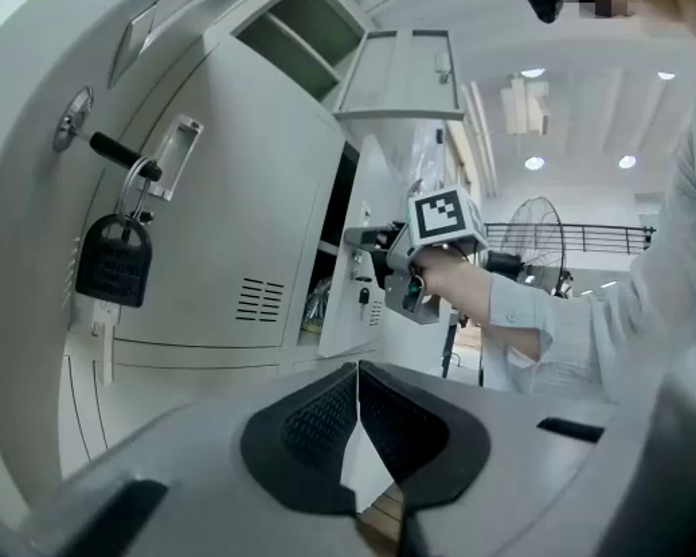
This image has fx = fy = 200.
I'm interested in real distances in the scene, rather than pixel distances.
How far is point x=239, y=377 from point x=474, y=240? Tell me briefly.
Best guess: 359 mm.
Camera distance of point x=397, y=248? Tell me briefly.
Roughly 230 mm from the viewpoint.
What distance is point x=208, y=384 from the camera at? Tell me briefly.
Roughly 232 mm.
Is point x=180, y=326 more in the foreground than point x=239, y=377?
yes
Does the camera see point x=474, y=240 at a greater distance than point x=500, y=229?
no
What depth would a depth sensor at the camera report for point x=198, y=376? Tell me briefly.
221 mm from the camera.
